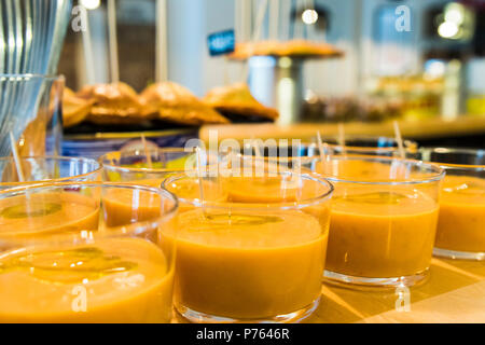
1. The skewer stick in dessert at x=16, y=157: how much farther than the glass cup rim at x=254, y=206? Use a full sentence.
In this image, the skewer stick in dessert at x=16, y=157 is behind the glass cup rim at x=254, y=206 by roughly 76 mm.
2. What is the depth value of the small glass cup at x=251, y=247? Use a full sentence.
The small glass cup at x=251, y=247 sits 350 mm from the camera.
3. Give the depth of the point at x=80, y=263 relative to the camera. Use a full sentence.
The point at x=80, y=263 is at a depth of 319 mm.
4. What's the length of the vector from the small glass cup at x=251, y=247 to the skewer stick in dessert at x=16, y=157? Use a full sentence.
As the crow flies, the small glass cup at x=251, y=247 to the skewer stick in dessert at x=16, y=157 is 160 mm.
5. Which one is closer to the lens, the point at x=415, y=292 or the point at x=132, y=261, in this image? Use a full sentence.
Comparing the point at x=415, y=292 with the point at x=132, y=261, the nearer to the camera is the point at x=132, y=261.
